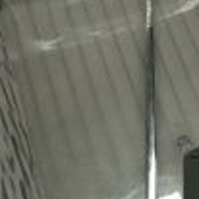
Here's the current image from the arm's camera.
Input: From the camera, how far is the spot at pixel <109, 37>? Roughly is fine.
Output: 250 mm
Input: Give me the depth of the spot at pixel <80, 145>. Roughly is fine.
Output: 222 mm
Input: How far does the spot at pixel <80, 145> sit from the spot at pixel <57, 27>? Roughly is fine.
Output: 74 mm
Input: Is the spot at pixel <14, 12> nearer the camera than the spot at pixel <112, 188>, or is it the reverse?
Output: the spot at pixel <112, 188>
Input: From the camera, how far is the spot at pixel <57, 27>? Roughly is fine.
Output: 258 mm
